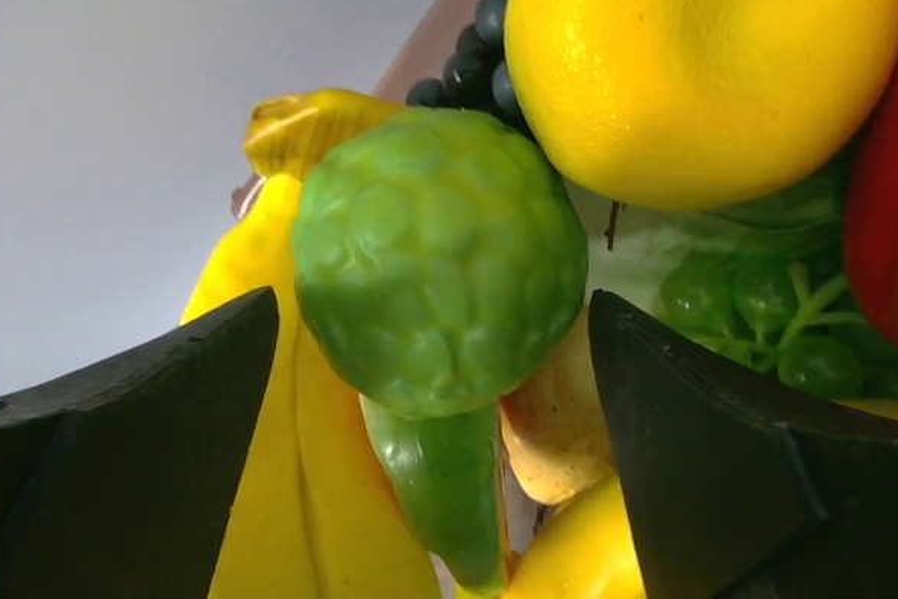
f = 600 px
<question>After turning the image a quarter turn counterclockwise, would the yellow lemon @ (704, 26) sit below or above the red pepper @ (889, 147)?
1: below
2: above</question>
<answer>1</answer>
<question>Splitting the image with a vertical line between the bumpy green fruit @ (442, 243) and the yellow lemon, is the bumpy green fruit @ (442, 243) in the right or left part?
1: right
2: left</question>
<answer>2</answer>
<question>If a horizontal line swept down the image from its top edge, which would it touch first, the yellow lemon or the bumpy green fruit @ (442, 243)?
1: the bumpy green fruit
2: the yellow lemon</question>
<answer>2</answer>
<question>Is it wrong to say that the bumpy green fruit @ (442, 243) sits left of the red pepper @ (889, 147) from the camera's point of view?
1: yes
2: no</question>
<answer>2</answer>
